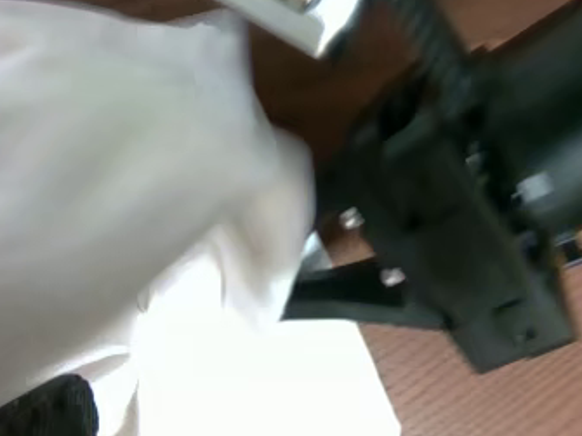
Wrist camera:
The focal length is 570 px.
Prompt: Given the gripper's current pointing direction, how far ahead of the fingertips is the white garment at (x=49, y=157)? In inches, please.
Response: 4.0

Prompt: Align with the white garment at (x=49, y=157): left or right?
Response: left

